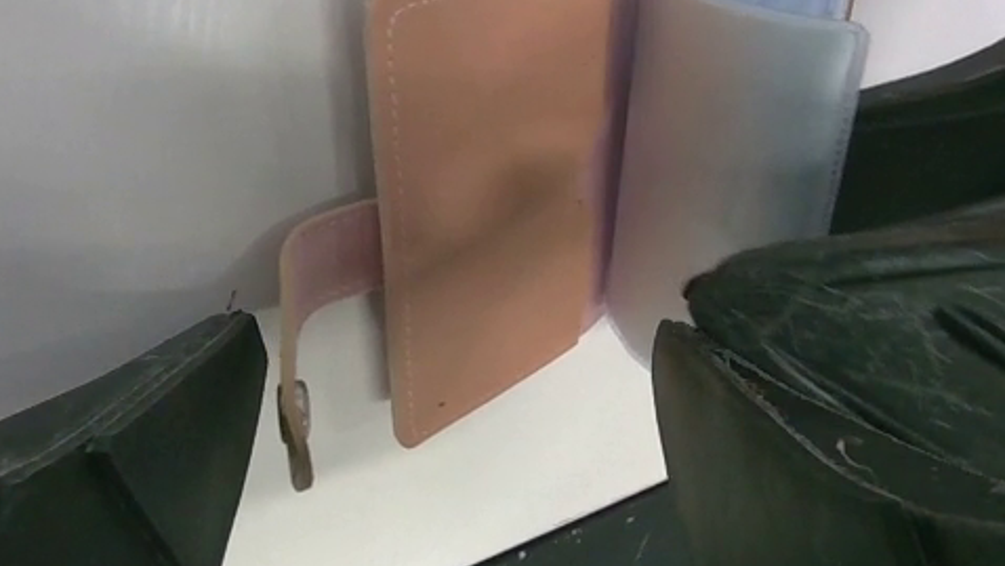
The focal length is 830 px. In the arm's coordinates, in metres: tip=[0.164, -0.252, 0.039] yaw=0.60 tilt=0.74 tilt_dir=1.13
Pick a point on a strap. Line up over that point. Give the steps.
Strap: pixel (335, 251)
Going straight down, the gripper lands at: (395, 280)
Offset right in the image ~ -0.009 m
Offset up in the image ~ 0.007 m
Image right, in the arm's axes = (cos(yaw), sin(yaw)) = (cos(0.60), sin(0.60)) = (0.825, 0.565)
Image up, in the arm's axes = (-sin(yaw), cos(yaw)) = (-0.565, 0.825)
Move = offset right * image right + offset up * image up = -0.009 * (0.825, 0.565) + 0.007 * (-0.565, 0.825) = (-0.011, 0.001) m
Goal = tip + move = (0.164, -0.252) + (-0.011, 0.001) = (0.153, -0.251) m
Length of the move = sqrt((-0.011)**2 + 0.001**2) = 0.011 m
Already lined up (within 0.02 m)? 0.011 < 0.02, so yes
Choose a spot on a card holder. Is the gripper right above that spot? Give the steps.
Card holder: pixel (495, 190)
Going straight down, the gripper lands at: (395, 280)
Offset right in the image ~ 0.026 m
Offset up in the image ~ 0.011 m
Image right, in the arm's axes = (cos(yaw), sin(yaw)) = (cos(0.60), sin(0.60)) = (0.825, 0.565)
Image up, in the arm's axes = (-sin(yaw), cos(yaw)) = (-0.565, 0.825)
Move = offset right * image right + offset up * image up = 0.026 * (0.825, 0.565) + 0.011 * (-0.565, 0.825) = (0.015, 0.024) m
Goal = tip + move = (0.164, -0.252) + (0.015, 0.024) = (0.179, -0.228) m
Length of the move = sqrt(0.015**2 + 0.024**2) = 0.028 m
Lined up (within 0.02 m)? 0.028 >= 0.02, so no
